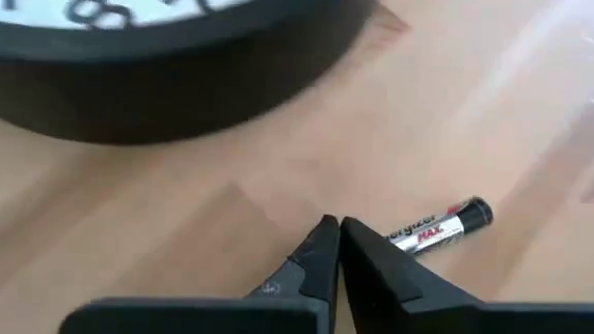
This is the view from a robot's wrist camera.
- the battery near x=442, y=225 distance to camera: 10.5 cm
- the battery near x=442, y=225 distance from the spot at x=207, y=129: 8.2 cm
- depth margin the spot at x=25, y=129 over the spot at x=318, y=238: 2.4 cm
- extra depth of the spot at x=207, y=129 over the spot at x=100, y=68: 3.0 cm
- distant one of the spot at x=564, y=322, the spot at x=403, y=170: the spot at x=403, y=170
- the spot at x=102, y=238 depth estimate: 10.1 cm
